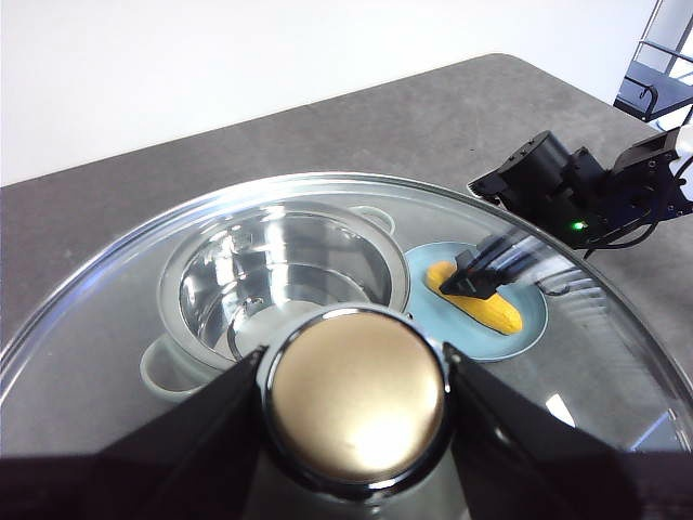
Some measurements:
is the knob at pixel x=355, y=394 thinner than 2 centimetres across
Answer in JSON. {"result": false}
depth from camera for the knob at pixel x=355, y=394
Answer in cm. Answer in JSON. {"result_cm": 9.8}
